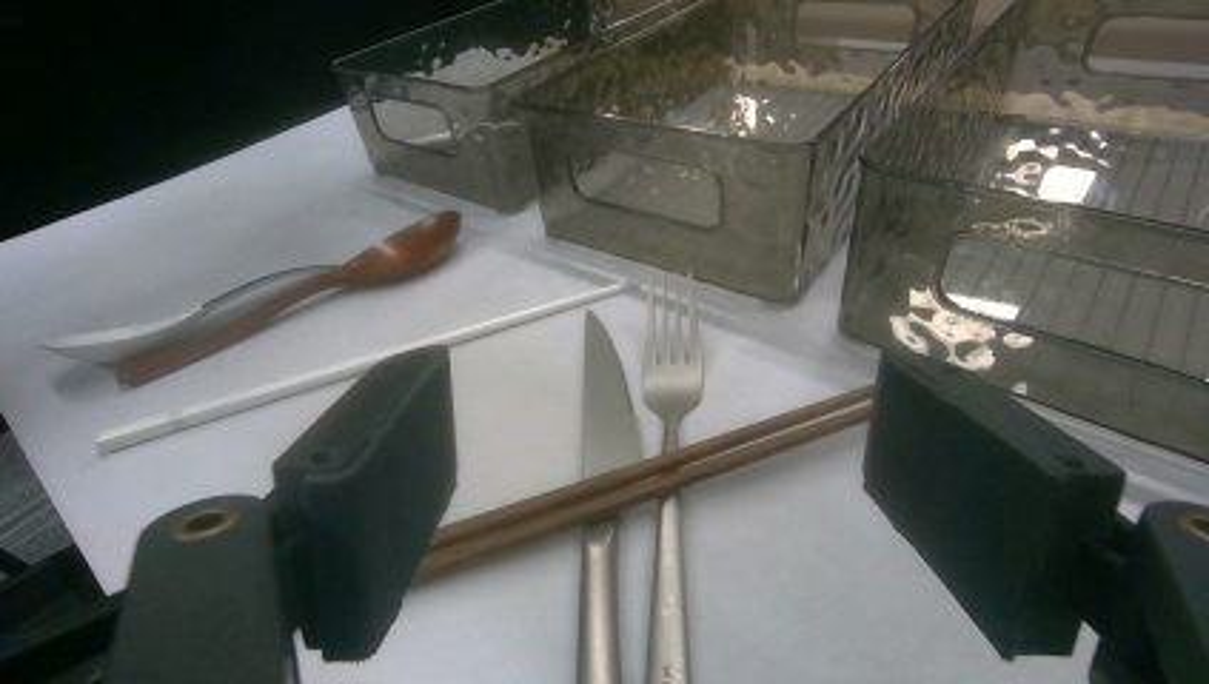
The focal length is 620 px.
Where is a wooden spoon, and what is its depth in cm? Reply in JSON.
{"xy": [417, 249], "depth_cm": 33.1}
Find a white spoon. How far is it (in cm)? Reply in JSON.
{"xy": [112, 346], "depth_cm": 29.2}
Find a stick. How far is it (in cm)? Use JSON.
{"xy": [497, 531], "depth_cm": 19.6}
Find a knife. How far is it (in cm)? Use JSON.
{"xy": [611, 443], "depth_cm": 22.8}
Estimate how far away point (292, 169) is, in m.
0.474
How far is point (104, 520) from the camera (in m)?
0.233
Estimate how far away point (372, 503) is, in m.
0.070
